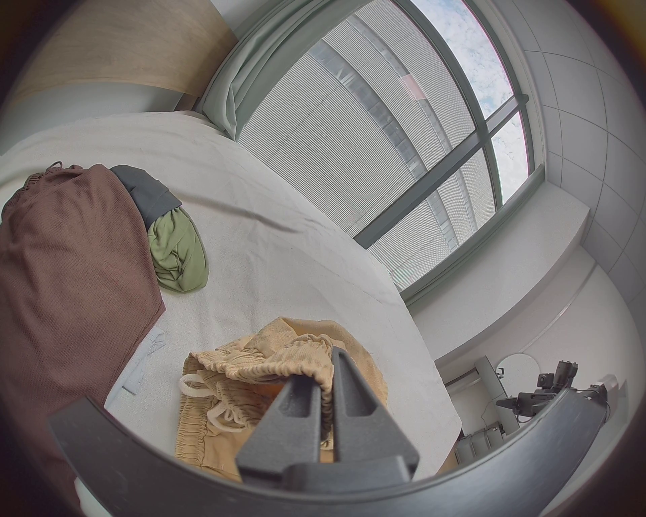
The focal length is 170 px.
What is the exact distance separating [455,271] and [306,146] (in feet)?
6.702

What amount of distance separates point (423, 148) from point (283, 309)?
1572mm

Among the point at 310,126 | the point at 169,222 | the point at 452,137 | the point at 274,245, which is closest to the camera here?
the point at 169,222

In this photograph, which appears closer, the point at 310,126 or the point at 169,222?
the point at 169,222

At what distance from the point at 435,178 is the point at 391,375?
148.6cm

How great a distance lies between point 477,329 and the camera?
1.365m

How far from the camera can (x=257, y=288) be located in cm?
33.2

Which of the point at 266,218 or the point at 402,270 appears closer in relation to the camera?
the point at 266,218

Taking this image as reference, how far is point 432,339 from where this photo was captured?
1655mm

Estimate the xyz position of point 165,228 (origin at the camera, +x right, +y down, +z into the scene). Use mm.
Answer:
(-237, -47, 207)

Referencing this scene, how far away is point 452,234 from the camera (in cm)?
164.6

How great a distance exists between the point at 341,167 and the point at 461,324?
1.964 metres

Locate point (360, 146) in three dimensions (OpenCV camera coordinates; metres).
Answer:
(0.268, -0.791, 1.085)

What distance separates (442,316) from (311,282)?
75.74 inches

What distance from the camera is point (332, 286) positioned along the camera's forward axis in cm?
57.8

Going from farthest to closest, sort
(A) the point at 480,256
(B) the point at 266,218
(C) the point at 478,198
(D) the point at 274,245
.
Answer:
(A) the point at 480,256 > (C) the point at 478,198 > (B) the point at 266,218 > (D) the point at 274,245

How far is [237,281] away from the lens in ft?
1.007

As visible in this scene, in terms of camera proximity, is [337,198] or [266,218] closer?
[266,218]

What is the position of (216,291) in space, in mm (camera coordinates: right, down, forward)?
(-176, 54, 260)

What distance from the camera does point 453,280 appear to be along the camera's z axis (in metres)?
1.753

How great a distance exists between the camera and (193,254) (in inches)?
9.17

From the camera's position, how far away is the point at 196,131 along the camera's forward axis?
21.28 inches

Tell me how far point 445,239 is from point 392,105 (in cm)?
143.5
